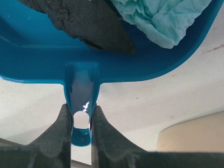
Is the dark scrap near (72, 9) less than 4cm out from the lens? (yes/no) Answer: no
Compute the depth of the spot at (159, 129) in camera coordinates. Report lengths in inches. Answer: 11.6in
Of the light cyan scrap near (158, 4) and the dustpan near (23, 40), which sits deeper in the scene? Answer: the dustpan
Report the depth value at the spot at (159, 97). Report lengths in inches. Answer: 8.4in
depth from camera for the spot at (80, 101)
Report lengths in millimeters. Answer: 125mm
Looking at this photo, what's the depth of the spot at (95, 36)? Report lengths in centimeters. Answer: 10.4cm
